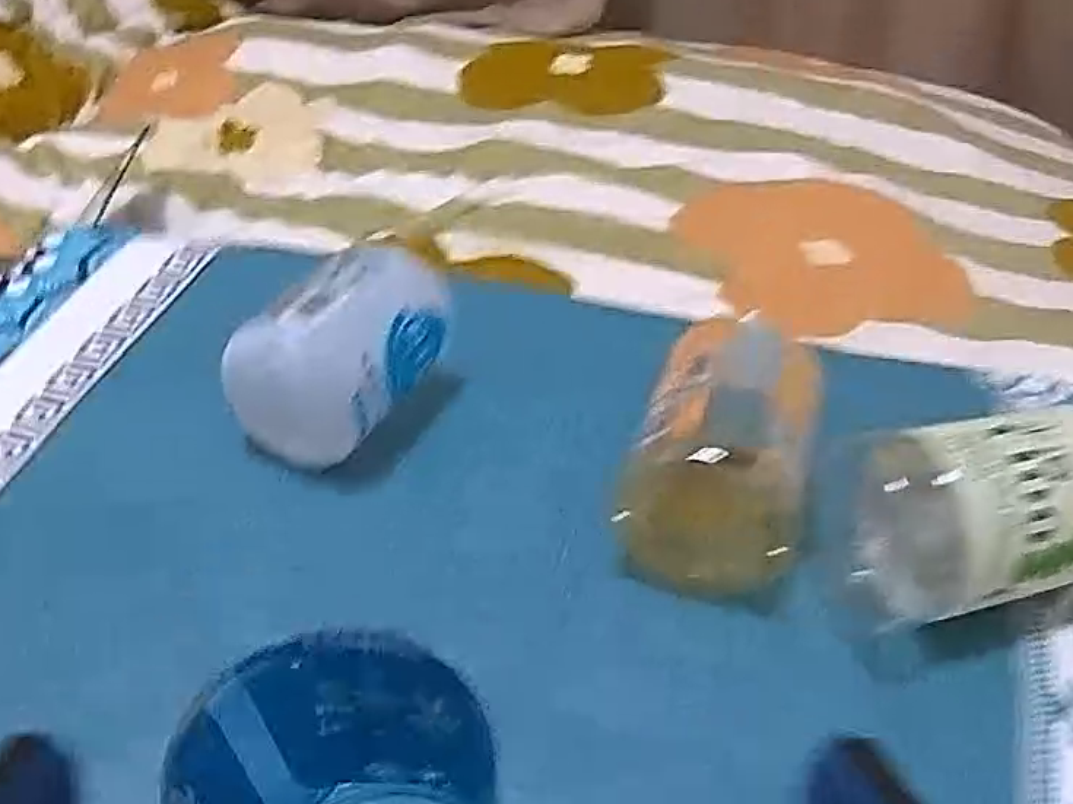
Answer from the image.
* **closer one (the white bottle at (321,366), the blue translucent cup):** the blue translucent cup
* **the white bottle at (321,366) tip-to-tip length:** 93 millimetres
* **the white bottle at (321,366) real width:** 56 millimetres
